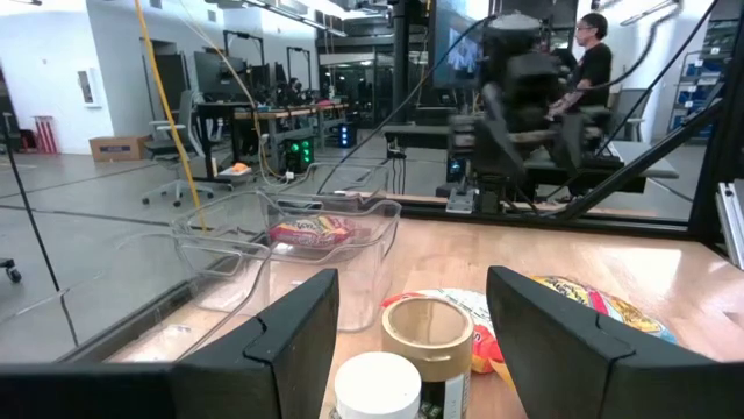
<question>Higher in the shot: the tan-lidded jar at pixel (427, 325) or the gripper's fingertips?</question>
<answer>the gripper's fingertips</answer>
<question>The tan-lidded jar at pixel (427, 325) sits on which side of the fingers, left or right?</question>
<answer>right</answer>
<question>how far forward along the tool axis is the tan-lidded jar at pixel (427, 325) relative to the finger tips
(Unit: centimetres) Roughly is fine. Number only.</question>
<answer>11</answer>
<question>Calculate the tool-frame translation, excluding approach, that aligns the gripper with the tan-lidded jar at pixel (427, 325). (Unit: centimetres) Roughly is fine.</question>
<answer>right: 2, down: 10</answer>
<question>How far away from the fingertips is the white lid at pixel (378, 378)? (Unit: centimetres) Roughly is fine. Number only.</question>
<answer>11</answer>
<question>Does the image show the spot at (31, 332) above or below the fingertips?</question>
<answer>below</answer>
